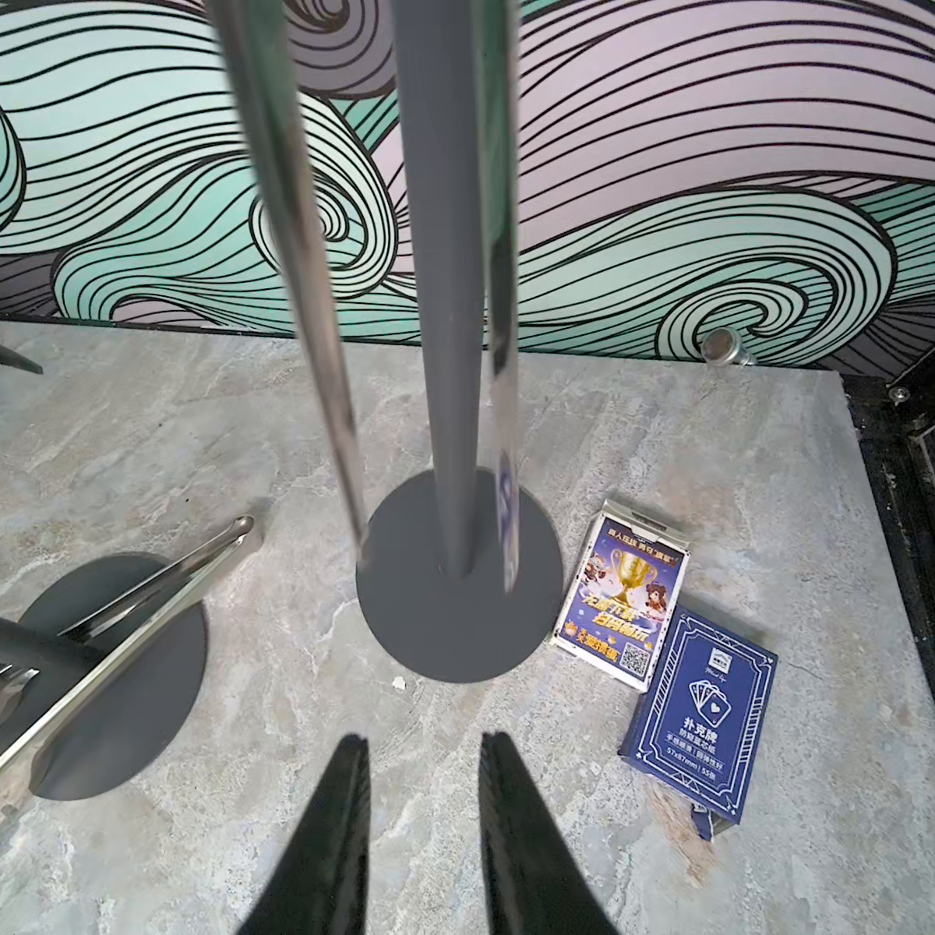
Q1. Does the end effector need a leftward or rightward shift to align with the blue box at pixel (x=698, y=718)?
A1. Right, I think.

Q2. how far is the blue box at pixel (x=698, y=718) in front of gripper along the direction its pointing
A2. It's 15 cm.

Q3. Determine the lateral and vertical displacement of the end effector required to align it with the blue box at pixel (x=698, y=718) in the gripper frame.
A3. You'd move 16 cm right and 17 cm down.

